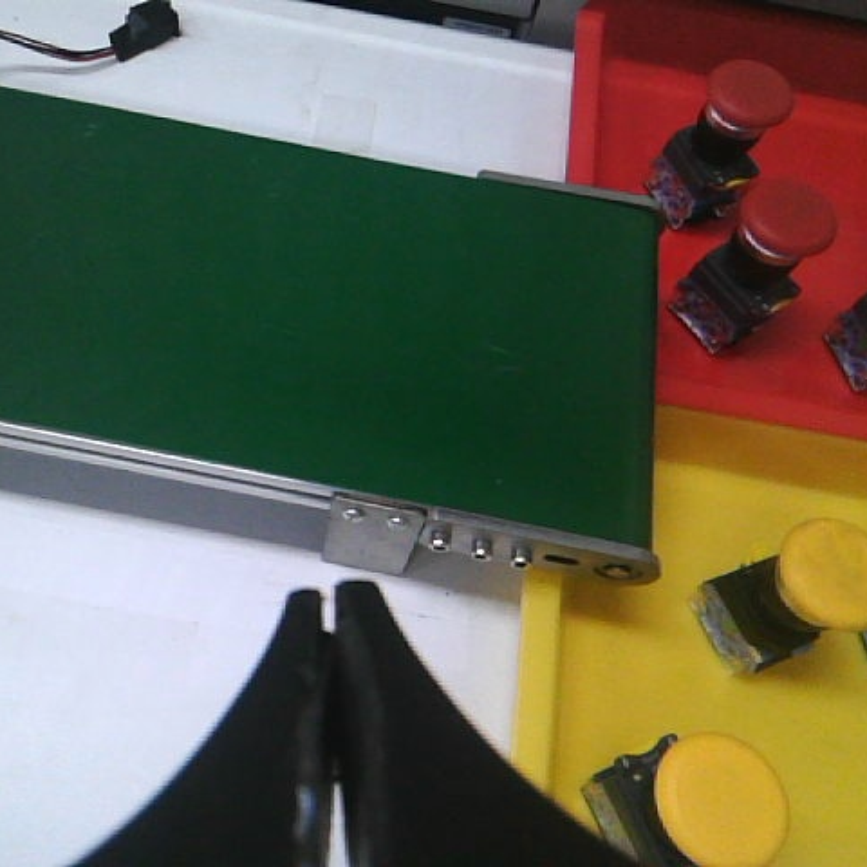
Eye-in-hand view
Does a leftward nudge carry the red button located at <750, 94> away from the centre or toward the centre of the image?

Toward the centre.

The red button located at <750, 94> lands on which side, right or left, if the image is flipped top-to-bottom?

Right.

